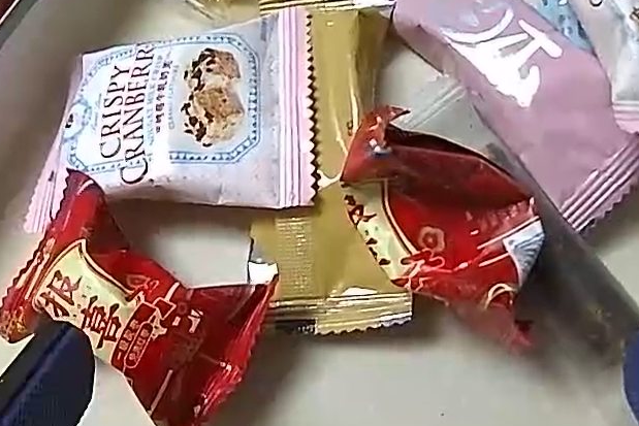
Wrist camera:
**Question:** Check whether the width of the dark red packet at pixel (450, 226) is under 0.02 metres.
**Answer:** no

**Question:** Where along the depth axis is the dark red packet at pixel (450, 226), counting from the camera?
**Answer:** 0.127 metres

